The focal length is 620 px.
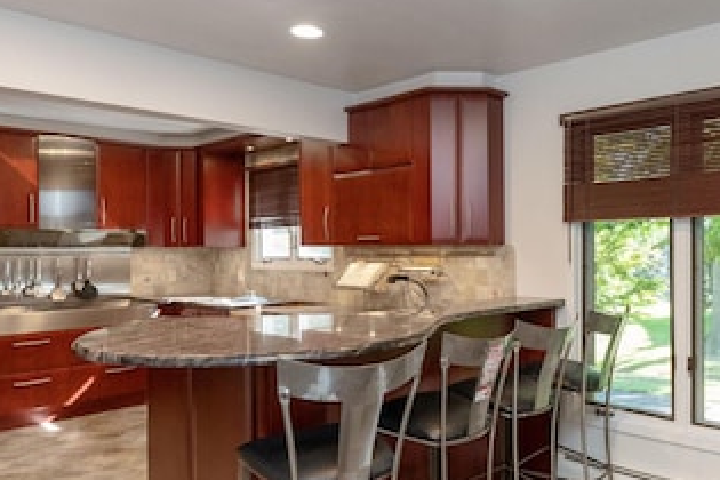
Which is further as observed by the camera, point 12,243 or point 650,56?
point 12,243

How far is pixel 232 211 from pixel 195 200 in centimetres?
33

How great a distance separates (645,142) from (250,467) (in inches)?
93.5

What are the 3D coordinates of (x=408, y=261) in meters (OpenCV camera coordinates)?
(0.36, 0.15, 4.26)

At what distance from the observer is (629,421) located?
9.90 ft

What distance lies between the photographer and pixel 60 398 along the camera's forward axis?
5254 millimetres

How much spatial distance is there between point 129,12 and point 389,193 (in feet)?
5.49

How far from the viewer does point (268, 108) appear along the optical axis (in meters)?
3.89

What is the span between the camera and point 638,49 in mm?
3001

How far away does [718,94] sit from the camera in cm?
264

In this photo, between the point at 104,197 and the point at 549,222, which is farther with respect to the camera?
the point at 104,197

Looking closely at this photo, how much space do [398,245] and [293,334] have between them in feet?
5.88

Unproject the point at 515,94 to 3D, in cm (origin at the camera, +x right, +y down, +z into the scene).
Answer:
(96, -88, 363)

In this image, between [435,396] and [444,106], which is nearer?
[435,396]

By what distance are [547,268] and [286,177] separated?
2930 mm

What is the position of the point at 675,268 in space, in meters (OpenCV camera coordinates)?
(1.61, 0.14, 2.89)

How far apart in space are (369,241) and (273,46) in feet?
4.34

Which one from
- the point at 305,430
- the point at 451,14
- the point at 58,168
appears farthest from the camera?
the point at 58,168

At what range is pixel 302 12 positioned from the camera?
2.87 meters

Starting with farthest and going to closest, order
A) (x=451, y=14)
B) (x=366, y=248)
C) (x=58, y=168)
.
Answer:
(x=58, y=168)
(x=366, y=248)
(x=451, y=14)

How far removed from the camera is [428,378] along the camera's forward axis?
110 inches

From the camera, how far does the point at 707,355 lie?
9.18 feet

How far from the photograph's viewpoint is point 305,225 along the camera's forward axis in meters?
4.63
